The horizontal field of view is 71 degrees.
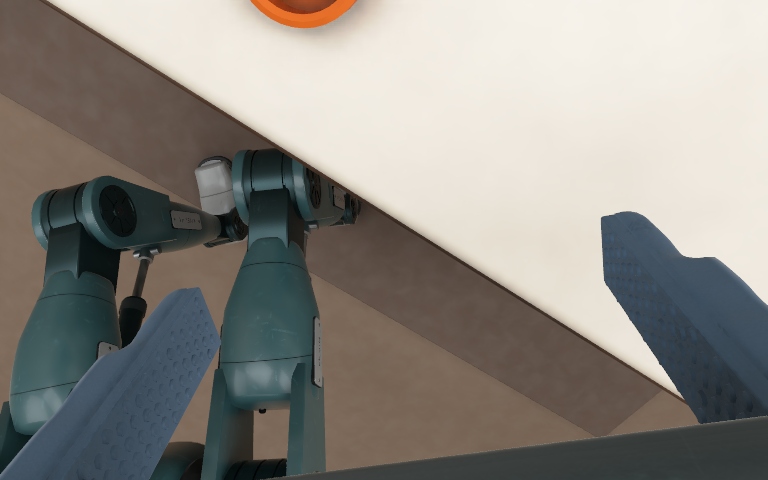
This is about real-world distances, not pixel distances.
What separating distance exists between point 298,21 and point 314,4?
0.096ft

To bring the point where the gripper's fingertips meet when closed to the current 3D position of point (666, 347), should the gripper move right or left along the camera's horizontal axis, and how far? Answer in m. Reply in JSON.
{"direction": "right", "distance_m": 0.052}

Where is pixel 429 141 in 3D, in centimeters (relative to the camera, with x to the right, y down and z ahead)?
(3.3, -7.1, 39.1)

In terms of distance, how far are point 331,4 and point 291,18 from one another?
0.035 metres

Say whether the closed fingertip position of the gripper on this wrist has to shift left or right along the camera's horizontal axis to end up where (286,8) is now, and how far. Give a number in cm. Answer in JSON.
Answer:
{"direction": "left", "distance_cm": 6.5}

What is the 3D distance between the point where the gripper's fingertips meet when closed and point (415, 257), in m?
1.125

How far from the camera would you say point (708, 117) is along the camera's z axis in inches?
14.72

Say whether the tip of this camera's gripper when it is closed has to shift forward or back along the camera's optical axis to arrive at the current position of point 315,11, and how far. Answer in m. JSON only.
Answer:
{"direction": "forward", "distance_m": 0.191}

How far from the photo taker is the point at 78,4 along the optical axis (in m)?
0.360

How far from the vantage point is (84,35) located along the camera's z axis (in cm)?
107.9

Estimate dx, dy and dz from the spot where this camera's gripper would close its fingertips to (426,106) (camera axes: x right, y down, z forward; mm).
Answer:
(26, -105, 227)

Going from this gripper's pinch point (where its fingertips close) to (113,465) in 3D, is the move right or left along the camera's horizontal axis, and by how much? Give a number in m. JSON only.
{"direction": "left", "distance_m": 0.057}

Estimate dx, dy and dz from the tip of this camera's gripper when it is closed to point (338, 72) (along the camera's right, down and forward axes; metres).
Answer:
(-0.035, -0.127, 0.219)

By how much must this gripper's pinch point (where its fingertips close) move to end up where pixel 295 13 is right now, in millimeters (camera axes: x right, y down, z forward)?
(-58, -150, 178)

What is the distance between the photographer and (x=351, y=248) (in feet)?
4.171

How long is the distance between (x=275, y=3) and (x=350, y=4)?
0.047 meters

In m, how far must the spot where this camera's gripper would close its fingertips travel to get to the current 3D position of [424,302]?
1.191

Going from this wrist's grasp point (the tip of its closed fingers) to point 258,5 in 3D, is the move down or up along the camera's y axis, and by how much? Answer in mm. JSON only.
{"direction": "up", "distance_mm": 154}

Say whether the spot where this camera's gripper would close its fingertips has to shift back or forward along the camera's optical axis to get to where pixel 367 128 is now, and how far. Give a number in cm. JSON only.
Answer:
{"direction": "forward", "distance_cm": 23.6}

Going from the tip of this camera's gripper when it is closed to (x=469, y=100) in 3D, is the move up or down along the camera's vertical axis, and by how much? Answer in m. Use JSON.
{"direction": "up", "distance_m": 0.109}
